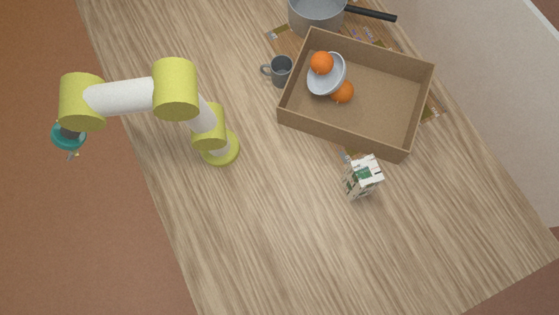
Depth comparison of the box at column 362, row 177 and the bowl at column 329, row 79: the farther is the bowl.
In the real scene, the box at column 362, row 177 and the bowl at column 329, row 79 are separated by 380 millimetres, point to point.
In this image, the depth of the mug at column 279, row 67 is roughly 1179 millimetres.
From the viewpoint of this photo, the spot at column 203, row 89 is 1190 millimetres away.
The camera's distance to the spot at column 320, row 92 comes out to 1100 millimetres.
The real-world distance between the mug at column 279, row 67 and the spot at column 355, row 24 is approximately 325 millimetres.
